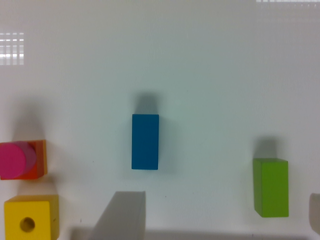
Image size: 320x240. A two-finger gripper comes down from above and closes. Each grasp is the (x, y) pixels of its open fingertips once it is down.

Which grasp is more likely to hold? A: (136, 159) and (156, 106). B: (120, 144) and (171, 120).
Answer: B

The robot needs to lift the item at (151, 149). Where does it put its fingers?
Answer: [[124, 140], [168, 140]]

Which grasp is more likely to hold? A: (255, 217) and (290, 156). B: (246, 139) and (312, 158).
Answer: A

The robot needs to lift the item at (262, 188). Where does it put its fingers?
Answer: [[244, 184], [291, 184]]

